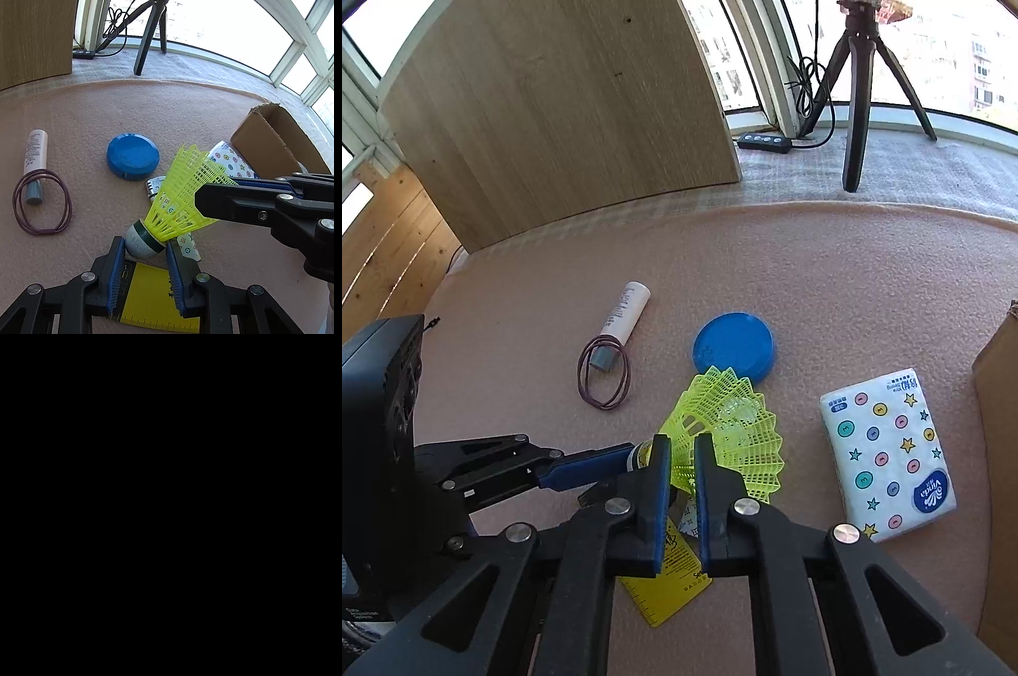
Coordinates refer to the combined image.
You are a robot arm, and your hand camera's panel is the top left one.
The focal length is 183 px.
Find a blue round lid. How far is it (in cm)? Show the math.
Location: (132, 160)
Edge pixels: (107, 148), (157, 165)
Span in pixels = sqrt((157 - 107)^2 + (165 - 148)^2) = 53 px
Actual span ≈ 4.9 cm
Depth = focal length * actual span / span in pixels = 183 * 4.9 / 53 = 16.9 cm
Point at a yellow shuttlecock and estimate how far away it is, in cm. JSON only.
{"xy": [173, 196], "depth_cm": 11.0}
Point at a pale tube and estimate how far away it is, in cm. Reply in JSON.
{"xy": [34, 167], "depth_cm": 12.9}
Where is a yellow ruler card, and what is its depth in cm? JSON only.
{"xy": [150, 303], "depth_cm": 12.2}
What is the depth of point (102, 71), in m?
0.254
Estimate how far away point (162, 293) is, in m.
0.127
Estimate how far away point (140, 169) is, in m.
0.160
